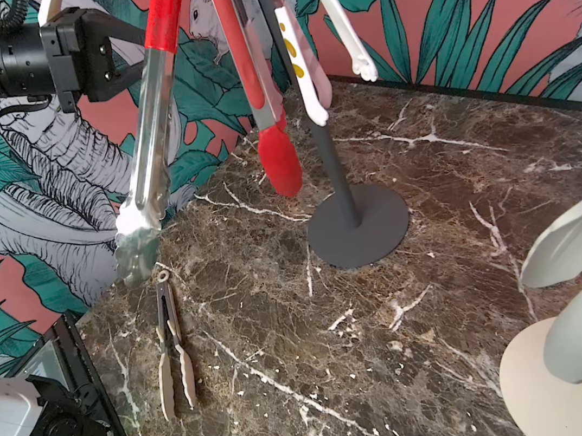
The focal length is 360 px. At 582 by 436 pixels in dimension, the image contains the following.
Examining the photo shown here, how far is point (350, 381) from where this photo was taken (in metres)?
0.441

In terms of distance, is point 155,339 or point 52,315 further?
point 52,315

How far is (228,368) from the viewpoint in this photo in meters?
0.496

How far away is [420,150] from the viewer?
0.619 metres

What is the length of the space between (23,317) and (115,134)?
1.281ft

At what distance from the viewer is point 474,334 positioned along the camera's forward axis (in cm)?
43.8

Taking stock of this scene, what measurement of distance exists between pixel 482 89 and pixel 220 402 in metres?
0.611

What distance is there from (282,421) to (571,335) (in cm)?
31.6

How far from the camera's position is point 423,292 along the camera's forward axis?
0.482 m

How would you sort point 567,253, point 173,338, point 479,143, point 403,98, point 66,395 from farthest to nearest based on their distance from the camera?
1. point 403,98
2. point 479,143
3. point 173,338
4. point 66,395
5. point 567,253

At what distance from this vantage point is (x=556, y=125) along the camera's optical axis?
22.36 inches

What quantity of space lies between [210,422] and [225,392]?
0.133 feet

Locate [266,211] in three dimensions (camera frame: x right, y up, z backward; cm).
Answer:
(-4.9, 0.9, -65.5)

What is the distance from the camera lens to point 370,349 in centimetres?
45.9

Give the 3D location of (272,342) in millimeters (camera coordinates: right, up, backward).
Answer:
(-28, -162, -499)

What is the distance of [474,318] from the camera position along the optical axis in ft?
1.469

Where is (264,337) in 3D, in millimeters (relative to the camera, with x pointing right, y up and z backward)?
(-39, -158, -509)

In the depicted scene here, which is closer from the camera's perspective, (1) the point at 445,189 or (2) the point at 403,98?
(1) the point at 445,189

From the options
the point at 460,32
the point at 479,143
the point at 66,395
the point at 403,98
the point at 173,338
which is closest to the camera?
the point at 66,395

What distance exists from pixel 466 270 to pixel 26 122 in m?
0.670

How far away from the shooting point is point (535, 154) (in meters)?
0.552

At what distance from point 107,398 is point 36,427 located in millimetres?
169

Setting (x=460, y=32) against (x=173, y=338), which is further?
(x=460, y=32)
